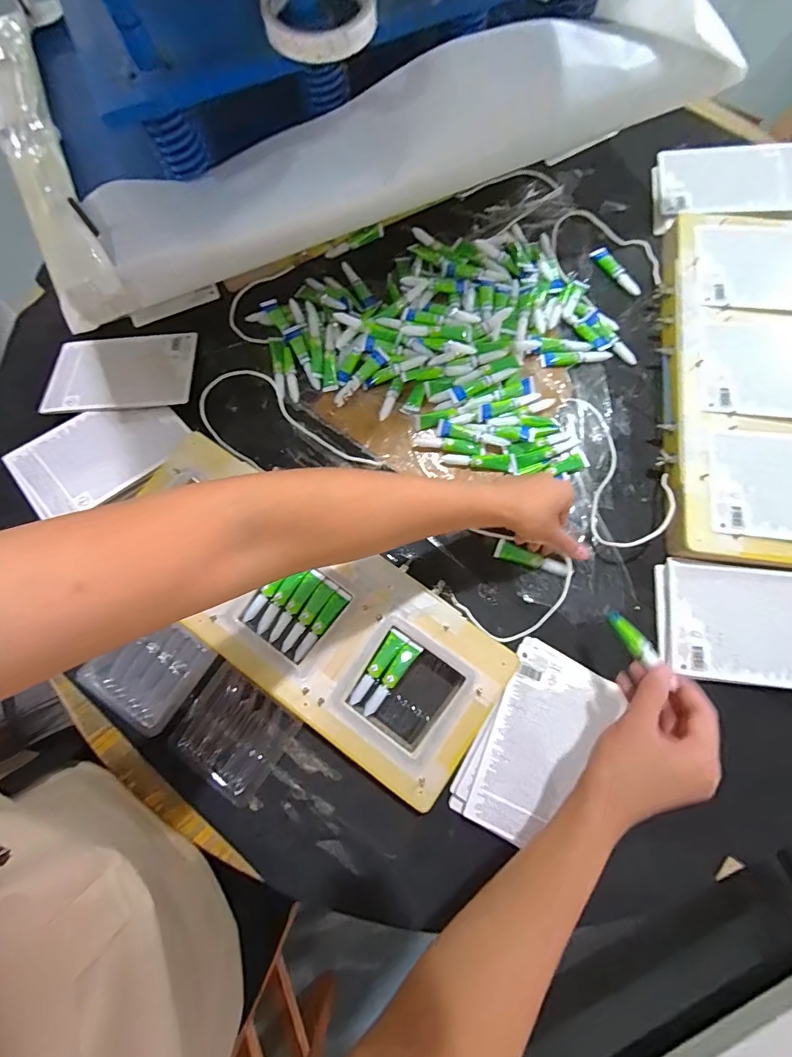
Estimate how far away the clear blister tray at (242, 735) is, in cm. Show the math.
Edges: (192, 700), (275, 766)
Actual size ≈ 10.7 cm
Size in the image = √((275 - 192)² + (766 - 700)²) = 106 px
Focal length ≈ 440 px
Depth = focal length × actual size / size in the image = 440 × 10.7 / 106 = 44.4 cm
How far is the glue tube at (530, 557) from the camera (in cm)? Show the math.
Edges: (494, 547), (569, 569)
Actual size ≈ 8.4 cm
Size in the image = √((569 - 494)² + (569 - 547)²) = 78 px
Depth = focal length × actual size / size in the image = 440 × 8.4 / 78 = 47.4 cm
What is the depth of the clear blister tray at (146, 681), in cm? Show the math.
Edges: (181, 625), (112, 713)
Actual size ≈ 11.5 cm
Size in the image = √((181 - 112)² + (713 - 625)²) = 112 px
Depth = focal length × actual size / size in the image = 440 × 11.5 / 112 = 45.2 cm
